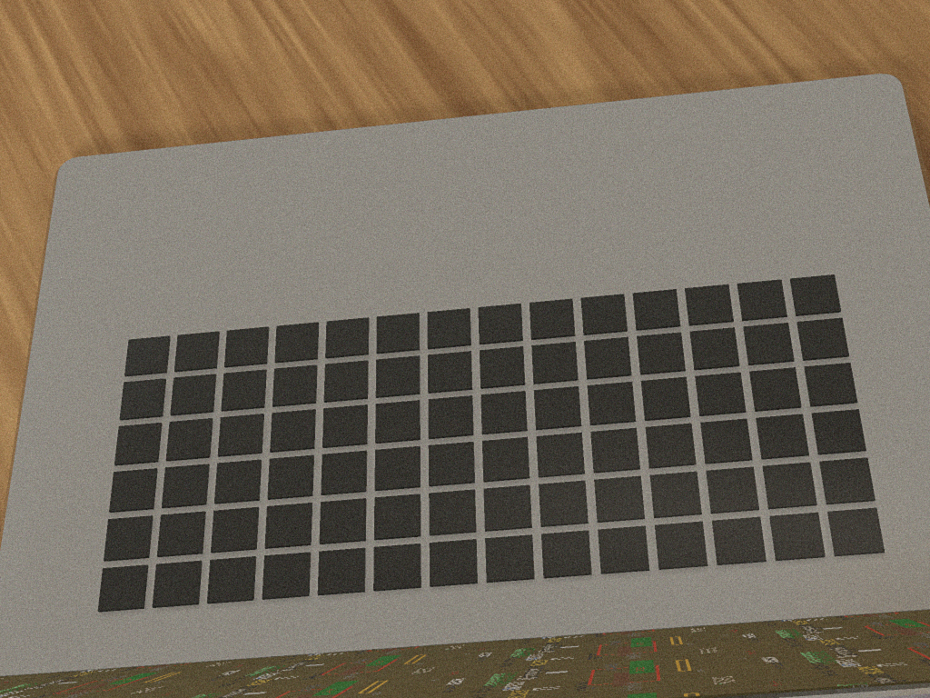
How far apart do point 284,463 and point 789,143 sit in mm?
229

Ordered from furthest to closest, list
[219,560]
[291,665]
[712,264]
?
1. [712,264]
2. [219,560]
3. [291,665]

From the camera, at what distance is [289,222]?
2.084ft

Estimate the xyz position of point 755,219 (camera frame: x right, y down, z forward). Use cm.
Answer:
(10.8, -4.8, 60.6)

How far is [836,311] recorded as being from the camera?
1.898 feet

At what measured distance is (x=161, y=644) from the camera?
0.542 meters

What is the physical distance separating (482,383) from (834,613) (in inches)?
5.79

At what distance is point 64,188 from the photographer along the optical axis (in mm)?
660

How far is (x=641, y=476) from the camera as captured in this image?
1.816 ft

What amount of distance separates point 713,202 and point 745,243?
23 mm

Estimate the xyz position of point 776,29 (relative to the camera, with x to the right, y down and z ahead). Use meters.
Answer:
(0.129, -0.133, 0.674)

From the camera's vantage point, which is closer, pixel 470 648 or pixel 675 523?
pixel 470 648

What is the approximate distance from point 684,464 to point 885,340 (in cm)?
8.6

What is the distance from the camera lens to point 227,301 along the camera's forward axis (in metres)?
0.618

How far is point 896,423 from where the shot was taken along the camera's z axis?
1.810 ft

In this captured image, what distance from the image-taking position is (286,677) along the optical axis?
442 mm

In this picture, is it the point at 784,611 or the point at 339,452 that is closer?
the point at 784,611
